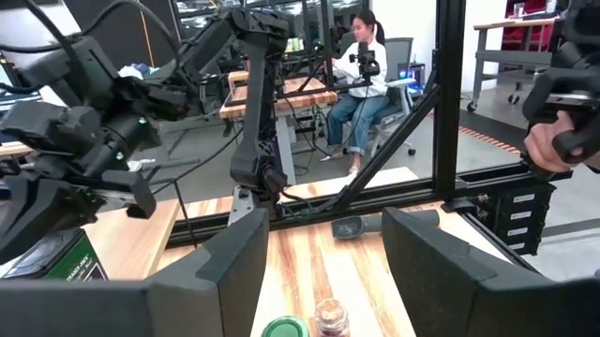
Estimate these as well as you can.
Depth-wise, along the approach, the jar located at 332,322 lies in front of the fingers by seven inches.
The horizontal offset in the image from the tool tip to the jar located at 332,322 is one inch to the right.
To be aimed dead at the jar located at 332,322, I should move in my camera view down.
